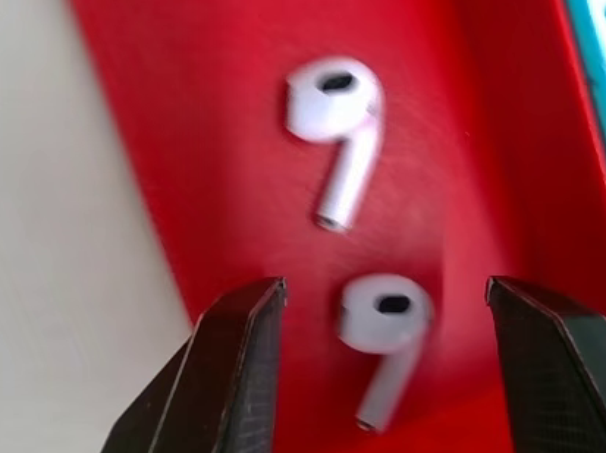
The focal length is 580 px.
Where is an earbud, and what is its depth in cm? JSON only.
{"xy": [333, 106], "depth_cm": 11.8}
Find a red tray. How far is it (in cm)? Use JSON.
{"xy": [451, 44], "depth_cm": 13.0}
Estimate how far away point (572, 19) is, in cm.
10.8
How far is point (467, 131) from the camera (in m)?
0.13
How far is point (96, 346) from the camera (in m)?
0.12
